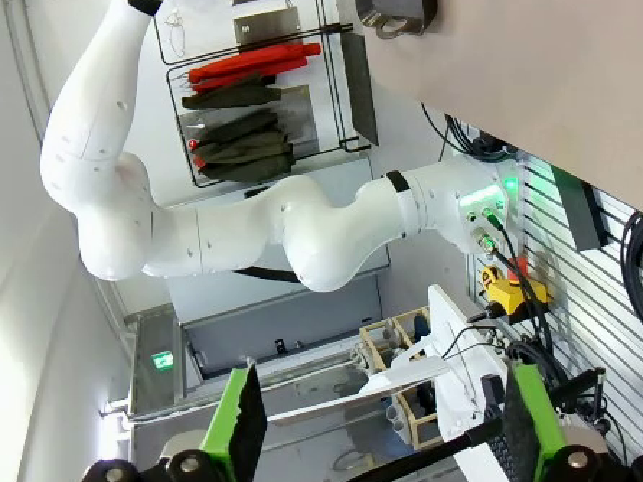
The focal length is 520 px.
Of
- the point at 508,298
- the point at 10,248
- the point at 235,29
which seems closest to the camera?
the point at 508,298

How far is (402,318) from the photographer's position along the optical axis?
137.62 inches

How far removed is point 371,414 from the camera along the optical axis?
11.818ft

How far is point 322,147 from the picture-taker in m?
4.46

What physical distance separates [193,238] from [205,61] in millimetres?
3522

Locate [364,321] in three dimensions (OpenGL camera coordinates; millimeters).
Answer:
(422, -809, -5228)

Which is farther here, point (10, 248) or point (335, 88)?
point (335, 88)

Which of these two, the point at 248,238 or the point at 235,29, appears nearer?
the point at 248,238

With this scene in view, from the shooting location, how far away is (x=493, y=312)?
2.809 feet

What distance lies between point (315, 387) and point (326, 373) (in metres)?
0.15

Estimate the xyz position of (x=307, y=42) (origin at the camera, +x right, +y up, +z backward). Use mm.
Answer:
(-135, 1621, -4086)

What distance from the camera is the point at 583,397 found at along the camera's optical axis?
2.282 feet

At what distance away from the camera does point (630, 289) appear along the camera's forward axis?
57.1 cm

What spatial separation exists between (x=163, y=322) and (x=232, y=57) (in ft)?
7.69

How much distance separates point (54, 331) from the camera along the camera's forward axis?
280.1 centimetres

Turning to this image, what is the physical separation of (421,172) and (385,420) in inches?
124.85

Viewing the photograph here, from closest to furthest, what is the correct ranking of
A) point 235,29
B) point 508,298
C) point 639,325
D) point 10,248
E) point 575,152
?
1. point 575,152
2. point 639,325
3. point 508,298
4. point 10,248
5. point 235,29

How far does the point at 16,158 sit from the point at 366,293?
134.84 inches

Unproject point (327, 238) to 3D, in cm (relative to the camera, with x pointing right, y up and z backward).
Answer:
(1.0, 0.3, -82.5)

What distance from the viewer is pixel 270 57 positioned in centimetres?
398.7

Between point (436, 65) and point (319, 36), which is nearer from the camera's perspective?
point (436, 65)

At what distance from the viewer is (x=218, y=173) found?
4190 millimetres

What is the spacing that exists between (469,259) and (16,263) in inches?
99.72
